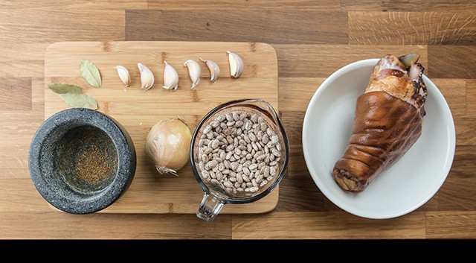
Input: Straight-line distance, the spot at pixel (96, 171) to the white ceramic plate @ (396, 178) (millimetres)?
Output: Roughly 454mm.
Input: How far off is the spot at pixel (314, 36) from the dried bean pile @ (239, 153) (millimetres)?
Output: Looks like 243mm.
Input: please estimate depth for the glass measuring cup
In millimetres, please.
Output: 936mm.
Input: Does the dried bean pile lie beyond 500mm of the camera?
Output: Yes.
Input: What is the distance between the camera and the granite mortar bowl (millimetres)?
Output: I'd estimate 969mm.
